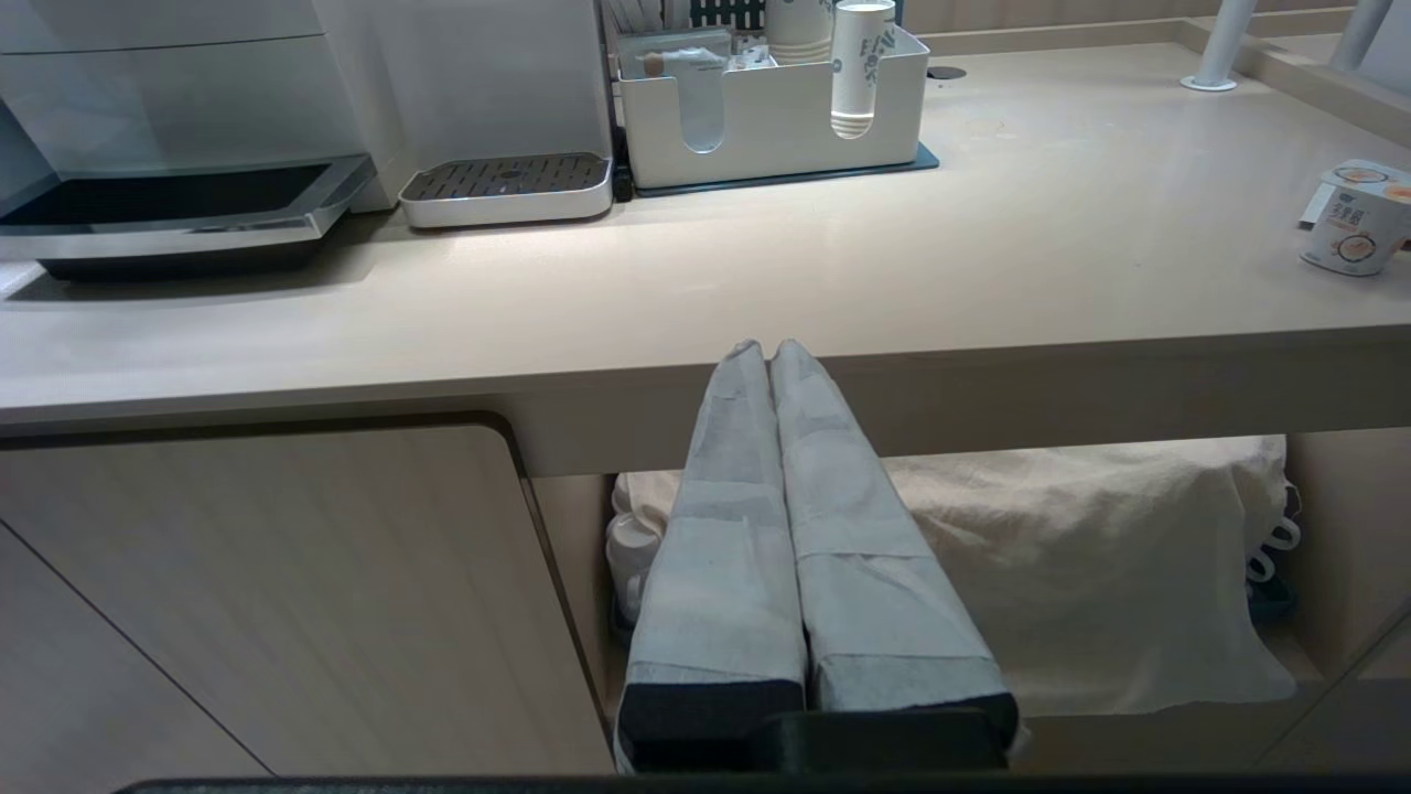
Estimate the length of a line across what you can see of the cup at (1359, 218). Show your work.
Real span ≈ 8.1 cm
Opposite edges: (1350, 276), (1369, 161)
Span in pixels = √((1369 - 1350)² + (276 - 161)²) = 117 px
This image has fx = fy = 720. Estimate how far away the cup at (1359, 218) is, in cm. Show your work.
Depth = focal length × real span / span in pixels = 720 × 8.1 / 117 = 49.8 cm
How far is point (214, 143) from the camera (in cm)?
63.8
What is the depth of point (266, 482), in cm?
53.7
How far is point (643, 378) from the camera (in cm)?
48.4
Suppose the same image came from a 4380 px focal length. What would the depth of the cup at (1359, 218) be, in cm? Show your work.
Depth = focal length × real span / span in pixels = 4380 × 8.1 / 117 = 303.2 cm
